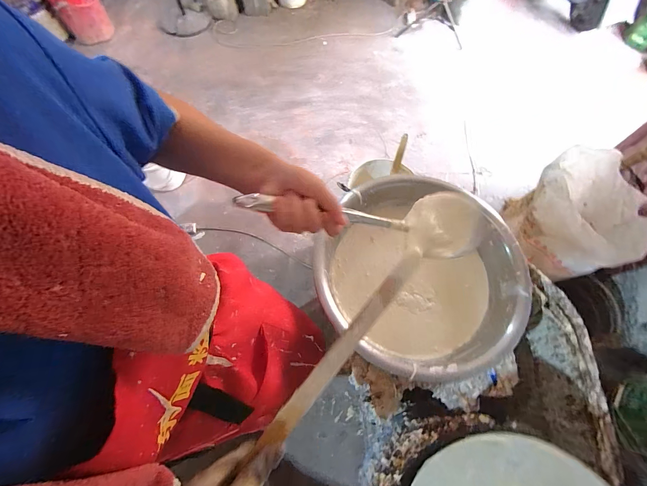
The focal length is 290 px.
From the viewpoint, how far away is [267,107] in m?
2.051

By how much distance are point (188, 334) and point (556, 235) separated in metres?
1.148

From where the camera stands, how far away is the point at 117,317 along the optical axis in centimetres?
17.7

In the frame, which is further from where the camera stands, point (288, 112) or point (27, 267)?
point (288, 112)

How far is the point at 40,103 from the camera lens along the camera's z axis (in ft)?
0.574

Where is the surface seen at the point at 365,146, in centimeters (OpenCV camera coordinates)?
(27.7, -63.7, 192.0)

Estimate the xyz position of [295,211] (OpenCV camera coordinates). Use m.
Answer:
(-0.031, -0.035, 0.323)

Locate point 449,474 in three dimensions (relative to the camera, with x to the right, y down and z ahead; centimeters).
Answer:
(19.8, 36.3, 46.0)

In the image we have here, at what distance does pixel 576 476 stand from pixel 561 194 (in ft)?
2.576

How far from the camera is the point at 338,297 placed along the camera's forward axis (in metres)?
0.771

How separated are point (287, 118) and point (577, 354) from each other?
74.84 inches

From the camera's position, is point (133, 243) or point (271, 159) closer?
point (133, 243)

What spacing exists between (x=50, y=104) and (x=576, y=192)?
1.370 m

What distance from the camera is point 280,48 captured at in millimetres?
2289

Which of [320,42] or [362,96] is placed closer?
[362,96]

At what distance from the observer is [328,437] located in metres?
1.231

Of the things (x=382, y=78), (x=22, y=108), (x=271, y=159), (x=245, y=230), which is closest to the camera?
(x=22, y=108)

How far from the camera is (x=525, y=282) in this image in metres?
0.693

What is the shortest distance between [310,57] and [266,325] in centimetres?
235.2

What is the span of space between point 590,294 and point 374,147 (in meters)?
1.345

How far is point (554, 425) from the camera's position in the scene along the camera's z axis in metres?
0.782

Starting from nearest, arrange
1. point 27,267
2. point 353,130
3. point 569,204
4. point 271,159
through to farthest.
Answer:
point 27,267 < point 271,159 < point 569,204 < point 353,130

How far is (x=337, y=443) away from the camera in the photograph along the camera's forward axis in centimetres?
121.8
